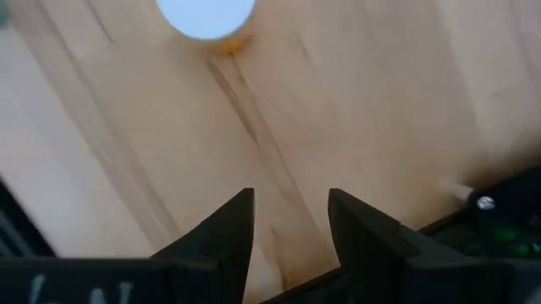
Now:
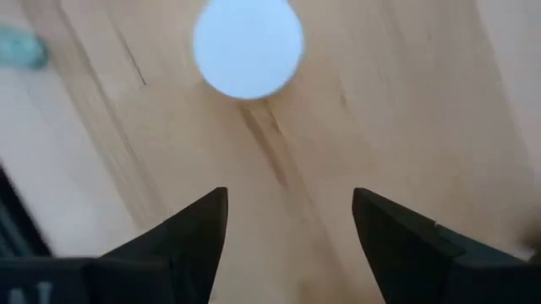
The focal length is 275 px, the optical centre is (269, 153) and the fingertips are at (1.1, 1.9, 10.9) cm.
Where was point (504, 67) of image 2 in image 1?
[449, 16]
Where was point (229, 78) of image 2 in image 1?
[192, 17]
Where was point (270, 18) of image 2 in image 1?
out of view
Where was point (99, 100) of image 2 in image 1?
[66, 60]
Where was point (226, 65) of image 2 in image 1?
[187, 5]
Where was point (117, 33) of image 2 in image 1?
out of view
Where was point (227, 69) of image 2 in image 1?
[188, 9]
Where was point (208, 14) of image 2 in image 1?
out of view
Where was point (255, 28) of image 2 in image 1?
out of view
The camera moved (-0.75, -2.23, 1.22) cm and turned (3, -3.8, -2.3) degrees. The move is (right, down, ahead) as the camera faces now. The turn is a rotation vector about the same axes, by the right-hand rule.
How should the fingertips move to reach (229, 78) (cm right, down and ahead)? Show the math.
Match in image 1: (192, 17)
Lens distortion: small
With the camera's turn undone = (192, 17) rotated by (-3, 3.8, 2.3) degrees = (218, 34)
Shift in y = 34 - 78 = -44 px
Pixels from centre = 34 - 153 = -119 px
Depth = (focal length * move down - pixels from centre * move ahead) / shift = (275 * (-2.23) - (-119) * 1.22) / (-44) = (-613.25 - (-145.18)) / (-44) = -468.07 / (-44) = 10.6 cm
Right of the camera = (x - centre x) * depth / focal length = (229 - 269) * 10.6 / 275 = -1.5 cm
Down from the camera = (y - centre y) * depth / focal length = (78 - 153) * 10.6 / 275 = -2.9 cm
From the fingertips = (right, down, depth) - fingertips = (-1.5, -2.9, 10.6) - (1.1, 1.9, 10.9) = (-2.6, -4.8, -0.3) cm
If I closed now, would that point be between the fingertips? no
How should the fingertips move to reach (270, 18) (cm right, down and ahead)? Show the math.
Match in image 1: out of view, so can't triangulate
Depth by eye ~ 10.6 cm
Right of the camera = (x - centre x) * depth / focal length = (270 - 269) * 10.6 / 275 = 0.0 cm
Down from the camera = (y - centre y) * depth / focal length = (18 - 153) * 10.6 / 275 = -5.2 cm
From the fingertips = (right, down, depth) - fingertips = (0.0, -5.2, 10.6) - (1.1, 1.9, 10.9) = (-1.1, -7.1, -0.3) cm
If I closed now, would that point be between the fingertips? no
